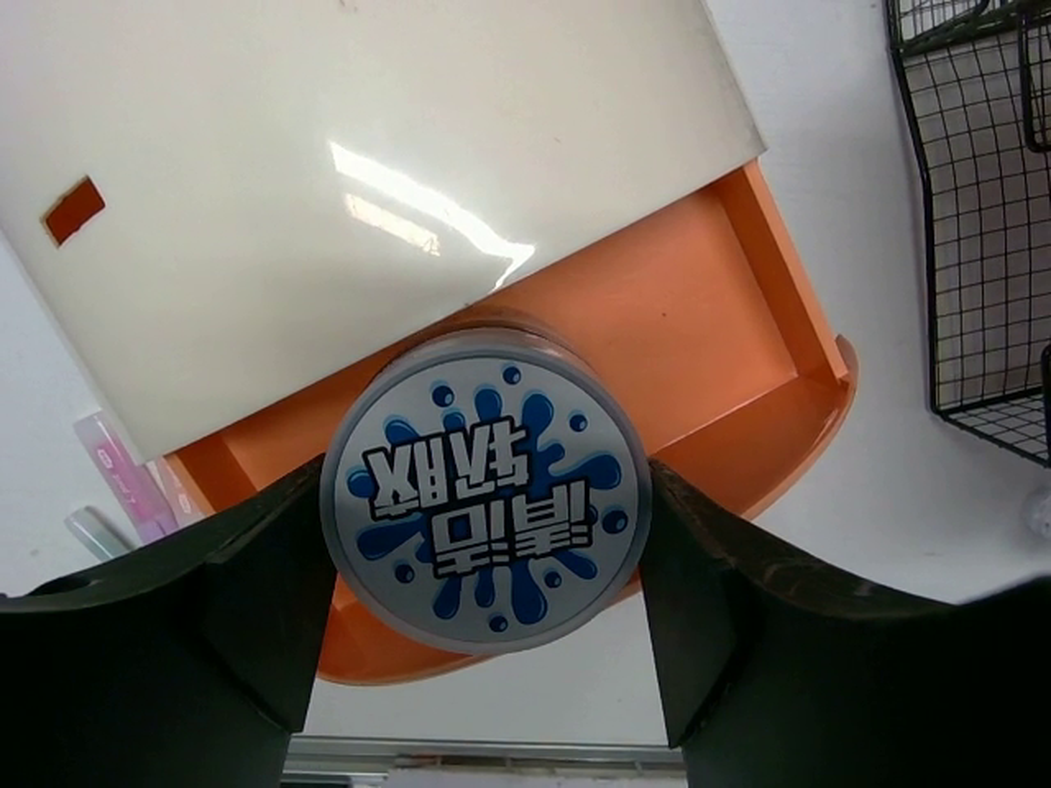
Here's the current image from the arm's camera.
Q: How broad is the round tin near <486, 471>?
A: 6.2 cm
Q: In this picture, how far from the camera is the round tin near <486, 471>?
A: 12.0 cm
